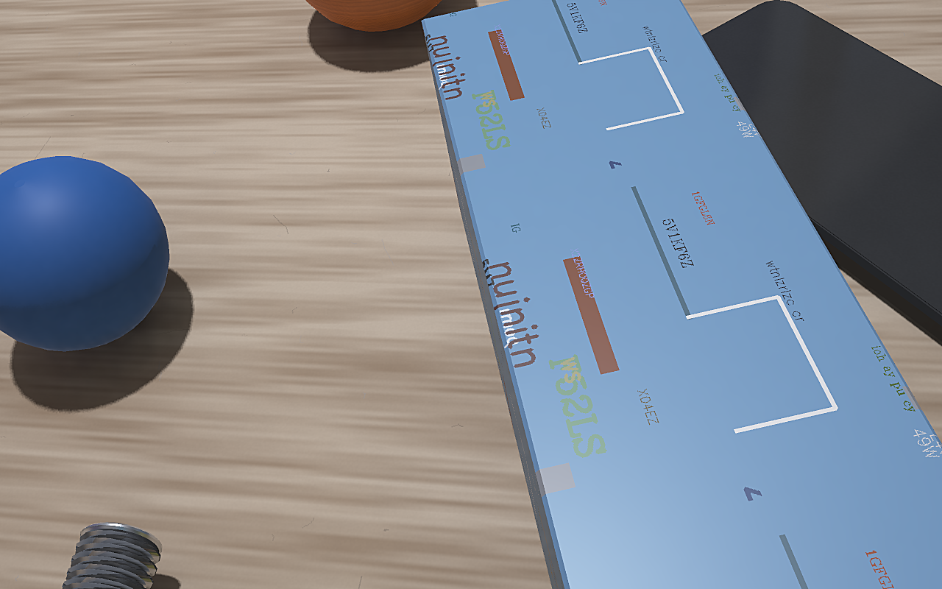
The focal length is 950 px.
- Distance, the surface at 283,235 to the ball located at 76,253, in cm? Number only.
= 7.4
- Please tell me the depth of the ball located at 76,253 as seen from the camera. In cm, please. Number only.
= 25.4
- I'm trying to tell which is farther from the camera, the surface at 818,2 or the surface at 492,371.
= surface at 818,2
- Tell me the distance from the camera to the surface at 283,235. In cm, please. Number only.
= 31.3
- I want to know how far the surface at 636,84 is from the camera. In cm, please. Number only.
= 22.4
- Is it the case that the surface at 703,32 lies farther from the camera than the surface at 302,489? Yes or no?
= yes
